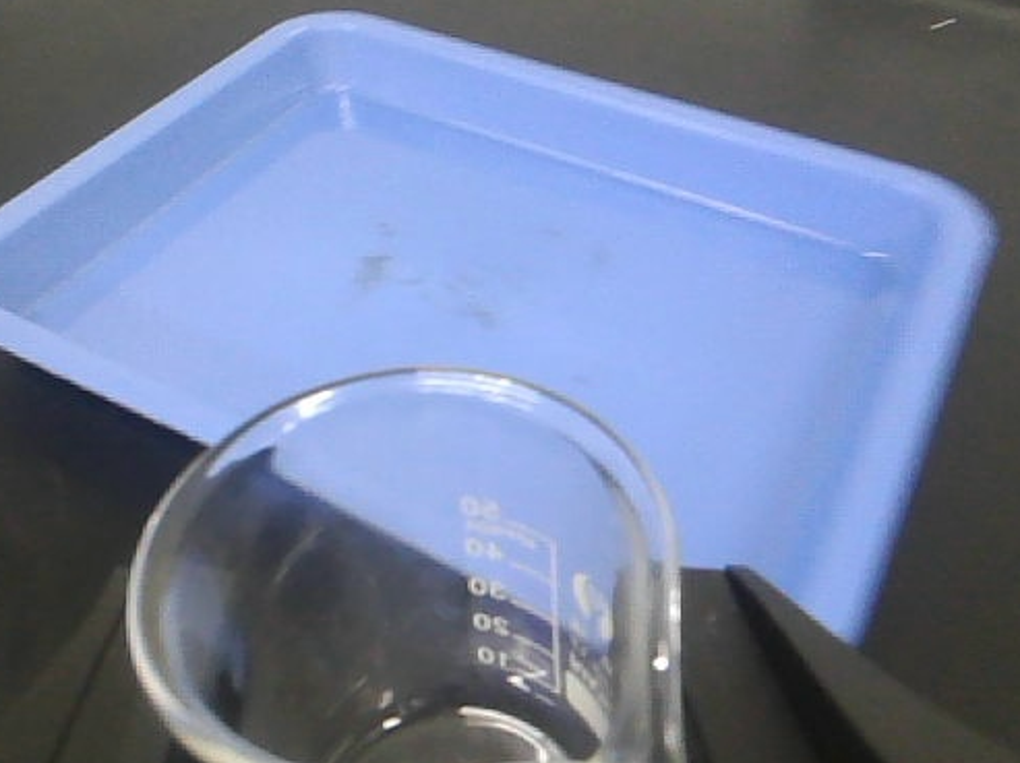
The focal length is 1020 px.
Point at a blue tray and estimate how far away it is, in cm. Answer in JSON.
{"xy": [373, 193], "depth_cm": 45.5}
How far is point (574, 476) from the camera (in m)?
0.125
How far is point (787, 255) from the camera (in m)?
0.430
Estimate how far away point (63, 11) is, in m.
0.583
